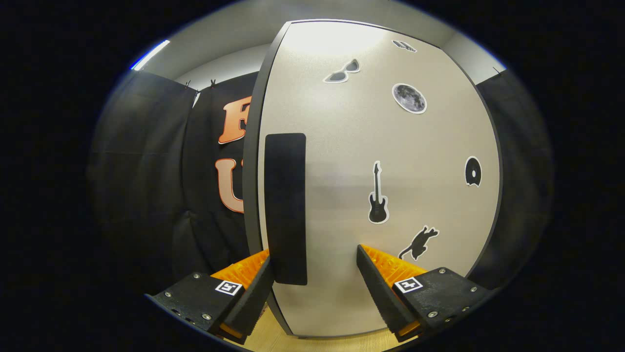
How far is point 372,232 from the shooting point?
0.149 metres

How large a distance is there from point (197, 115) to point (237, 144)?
0.471 meters

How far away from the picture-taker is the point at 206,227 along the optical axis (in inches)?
28.70

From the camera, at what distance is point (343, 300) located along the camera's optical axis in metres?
0.148

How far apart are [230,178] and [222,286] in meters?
0.746

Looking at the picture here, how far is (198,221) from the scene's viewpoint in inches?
28.47

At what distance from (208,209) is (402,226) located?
2.981ft

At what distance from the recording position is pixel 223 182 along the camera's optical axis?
71.2 centimetres

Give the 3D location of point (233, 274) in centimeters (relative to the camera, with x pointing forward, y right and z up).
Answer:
(8.8, -6.2, -7.8)

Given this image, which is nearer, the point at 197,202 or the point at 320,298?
the point at 320,298

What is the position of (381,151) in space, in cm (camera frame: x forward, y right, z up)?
(14.8, 6.4, 3.6)

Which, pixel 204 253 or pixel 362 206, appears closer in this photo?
pixel 362 206

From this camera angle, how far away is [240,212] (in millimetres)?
702

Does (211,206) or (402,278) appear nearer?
(402,278)

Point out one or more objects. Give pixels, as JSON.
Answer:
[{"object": "shoe cabinet door", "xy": [351, 161]}, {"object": "ceiling light", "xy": [149, 55]}, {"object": "tall black handle strip", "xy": [285, 208]}]

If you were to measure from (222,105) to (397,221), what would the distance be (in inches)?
40.28

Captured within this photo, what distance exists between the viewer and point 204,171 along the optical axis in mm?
725

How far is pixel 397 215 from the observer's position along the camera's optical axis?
0.483 ft
